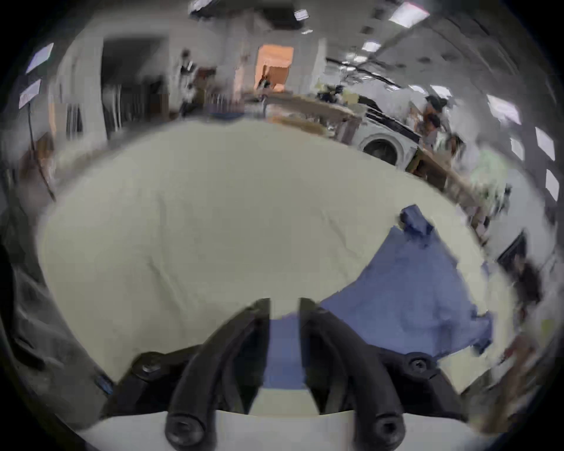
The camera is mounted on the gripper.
Query: How far back from the lens is the spot at (357, 288)?
Result: 9.5 in
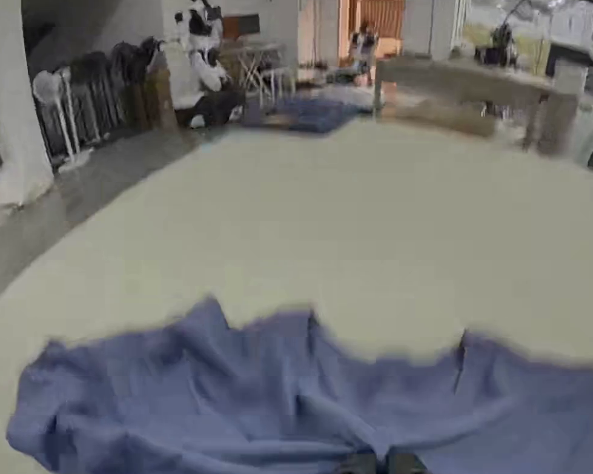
Query: How far back from the lens is the spot at (203, 264)?
Result: 15.9 in
